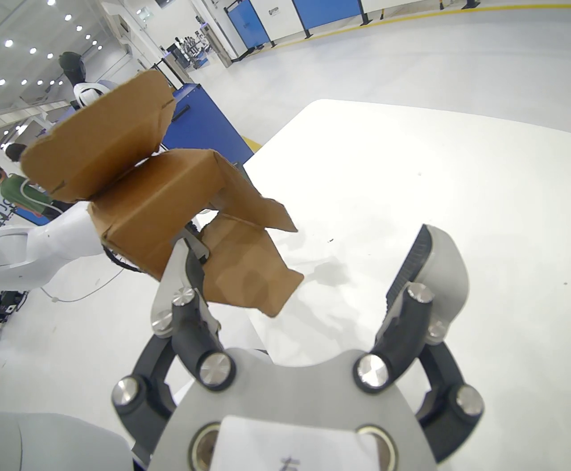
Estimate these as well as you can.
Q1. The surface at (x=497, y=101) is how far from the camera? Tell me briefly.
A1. Estimated at 121 centimeters.

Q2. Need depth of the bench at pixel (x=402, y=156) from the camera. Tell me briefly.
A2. Around 44 centimeters.

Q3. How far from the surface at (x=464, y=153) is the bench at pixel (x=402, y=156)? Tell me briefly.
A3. That's roughly 10 centimeters.

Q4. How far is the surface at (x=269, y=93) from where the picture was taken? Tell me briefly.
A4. About 313 centimeters.

